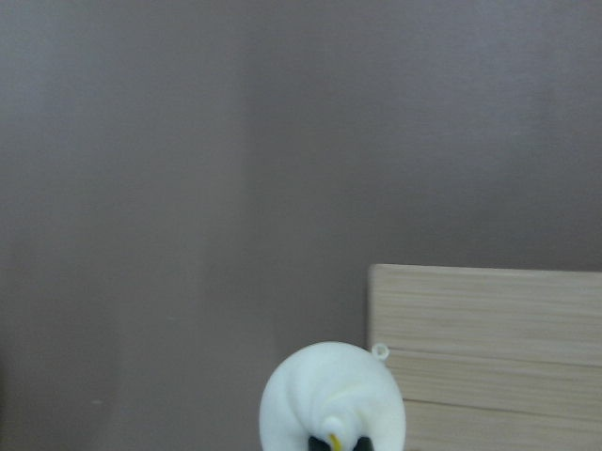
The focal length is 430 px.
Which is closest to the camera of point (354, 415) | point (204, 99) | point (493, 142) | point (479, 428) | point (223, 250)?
point (354, 415)

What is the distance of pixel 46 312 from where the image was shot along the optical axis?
0.927 feet

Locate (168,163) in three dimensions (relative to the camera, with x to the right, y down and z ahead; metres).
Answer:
(-0.086, -0.040, 0.282)

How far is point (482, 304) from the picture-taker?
20.6 cm

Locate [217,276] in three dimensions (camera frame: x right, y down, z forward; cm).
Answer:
(-5.0, 3.1, 26.0)

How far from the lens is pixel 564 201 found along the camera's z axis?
22.2 centimetres

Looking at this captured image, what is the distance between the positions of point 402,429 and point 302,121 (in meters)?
0.178

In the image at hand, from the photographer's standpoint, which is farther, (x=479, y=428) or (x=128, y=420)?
(x=128, y=420)

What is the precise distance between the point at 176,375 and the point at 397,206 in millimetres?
161

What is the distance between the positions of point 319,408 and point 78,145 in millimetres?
250

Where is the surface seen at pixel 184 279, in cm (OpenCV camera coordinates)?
(-7.1, 3.4, 26.4)

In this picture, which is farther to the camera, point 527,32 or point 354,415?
point 527,32

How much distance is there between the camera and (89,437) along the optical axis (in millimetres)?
259

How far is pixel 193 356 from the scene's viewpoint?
25.4 centimetres

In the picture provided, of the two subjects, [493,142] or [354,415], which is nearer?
[354,415]

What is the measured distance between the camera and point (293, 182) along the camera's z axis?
26.0cm

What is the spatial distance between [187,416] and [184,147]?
16.4 centimetres

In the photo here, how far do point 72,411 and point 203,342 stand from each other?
0.311ft

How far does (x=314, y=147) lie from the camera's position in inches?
10.27

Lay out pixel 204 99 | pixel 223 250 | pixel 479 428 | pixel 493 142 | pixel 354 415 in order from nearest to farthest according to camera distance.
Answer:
pixel 354 415, pixel 479 428, pixel 493 142, pixel 223 250, pixel 204 99

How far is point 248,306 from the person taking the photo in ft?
0.826

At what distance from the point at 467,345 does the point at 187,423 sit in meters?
0.159

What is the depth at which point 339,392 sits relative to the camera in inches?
6.19
